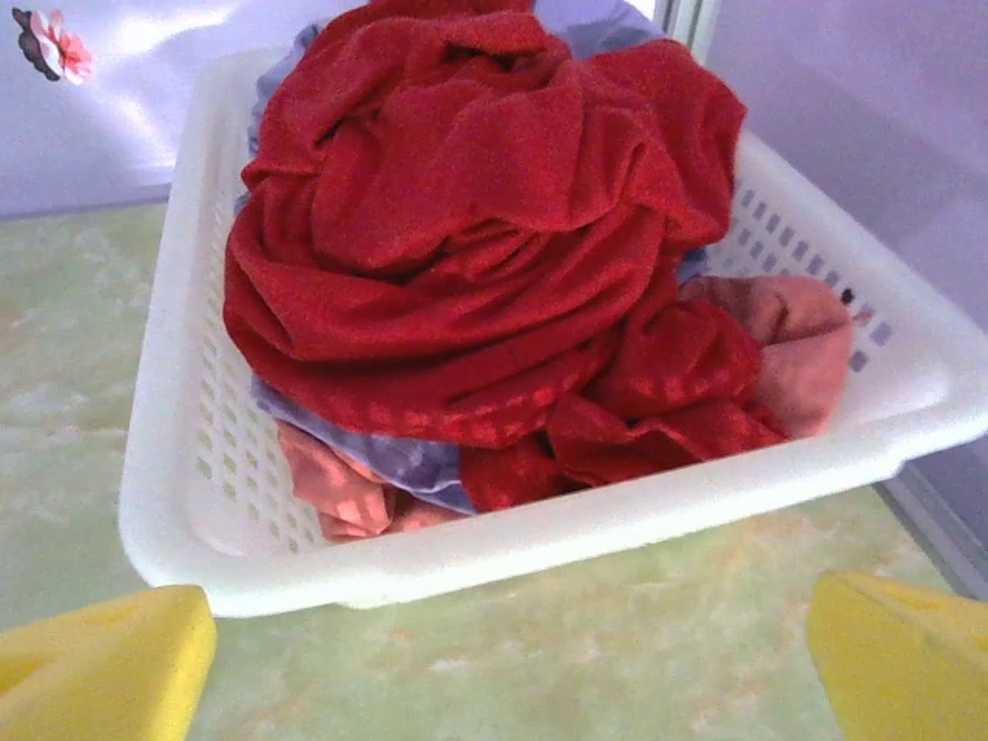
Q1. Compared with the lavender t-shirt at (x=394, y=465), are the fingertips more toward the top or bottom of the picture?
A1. The fingertips are closer to the bottom edge than the lavender t-shirt at (x=394, y=465).

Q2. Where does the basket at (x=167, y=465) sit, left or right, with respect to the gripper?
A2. Should be left.

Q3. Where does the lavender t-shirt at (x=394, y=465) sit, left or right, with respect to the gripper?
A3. Should be left.

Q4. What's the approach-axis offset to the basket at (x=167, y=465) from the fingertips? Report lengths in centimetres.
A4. 6 centimetres along the approach axis.

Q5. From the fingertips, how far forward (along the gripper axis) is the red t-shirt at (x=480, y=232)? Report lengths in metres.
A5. 0.15 metres along the approach axis.

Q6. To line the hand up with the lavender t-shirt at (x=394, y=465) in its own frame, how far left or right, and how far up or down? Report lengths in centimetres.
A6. You'd move 4 centimetres to the left and 6 centimetres down.

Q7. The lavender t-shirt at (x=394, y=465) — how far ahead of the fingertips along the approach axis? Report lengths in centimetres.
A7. 12 centimetres ahead.

